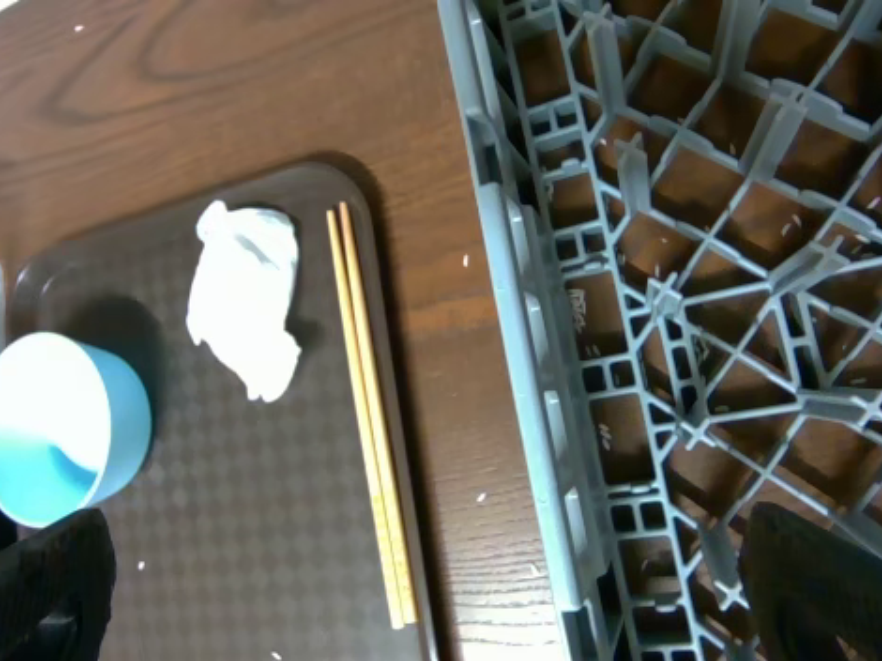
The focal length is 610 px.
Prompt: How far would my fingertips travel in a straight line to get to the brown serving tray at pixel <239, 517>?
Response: 31.5 cm from the fingertips.

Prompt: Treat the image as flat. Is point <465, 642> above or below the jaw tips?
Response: In the image, point <465, 642> is below the jaw tips.

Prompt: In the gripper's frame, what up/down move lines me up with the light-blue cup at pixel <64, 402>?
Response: For the arm to point straight at the light-blue cup at pixel <64, 402>, its up/down shift in the gripper's own frame is 14.7 cm down.

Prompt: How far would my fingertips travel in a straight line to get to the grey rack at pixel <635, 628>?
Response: 23.6 cm from the fingertips.

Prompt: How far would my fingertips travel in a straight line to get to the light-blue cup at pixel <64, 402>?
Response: 41.6 cm from the fingertips.

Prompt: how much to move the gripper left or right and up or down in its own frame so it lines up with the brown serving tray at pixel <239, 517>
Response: Move the gripper 12.1 cm to the left and 18.7 cm down.

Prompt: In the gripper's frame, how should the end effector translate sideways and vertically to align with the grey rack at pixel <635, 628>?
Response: The in-plane displacement from the gripper axis to the grey rack at pixel <635, 628> amounts to 9.5 cm to the right and 17.2 cm down.

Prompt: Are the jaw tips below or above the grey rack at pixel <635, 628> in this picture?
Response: In the picture, the jaw tips are above the grey rack at pixel <635, 628>.

